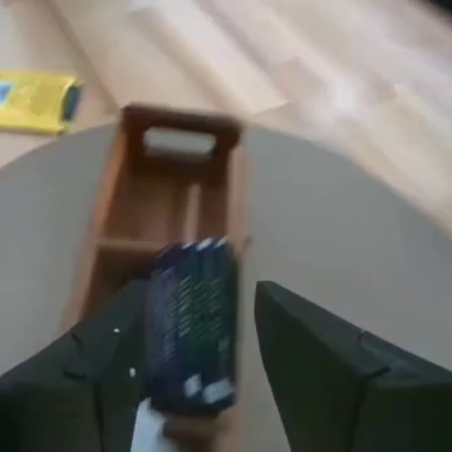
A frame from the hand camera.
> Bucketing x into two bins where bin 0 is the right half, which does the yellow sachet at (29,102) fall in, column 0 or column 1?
Column 1
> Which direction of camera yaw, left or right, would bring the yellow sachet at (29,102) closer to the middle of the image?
Left
